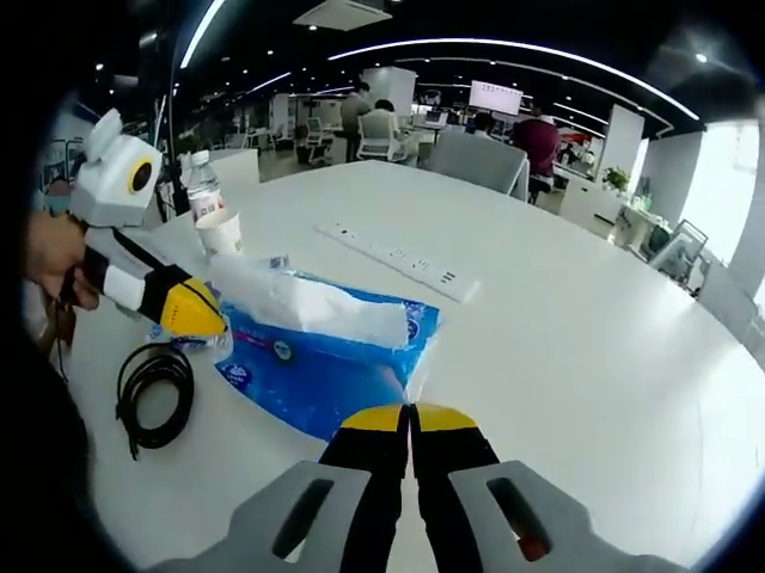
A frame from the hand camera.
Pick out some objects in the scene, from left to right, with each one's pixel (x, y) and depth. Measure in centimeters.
- clear plastic bottle: [204, 196], 27.2 cm
- white paper cup: [219, 230], 25.9 cm
- gray office chair: [318, 146], 399.6 cm
- gray office chair: [378, 141], 270.7 cm
- white power strip: [453, 284], 33.6 cm
- display screen: [493, 97], 226.6 cm
- gray office chair: [501, 167], 82.1 cm

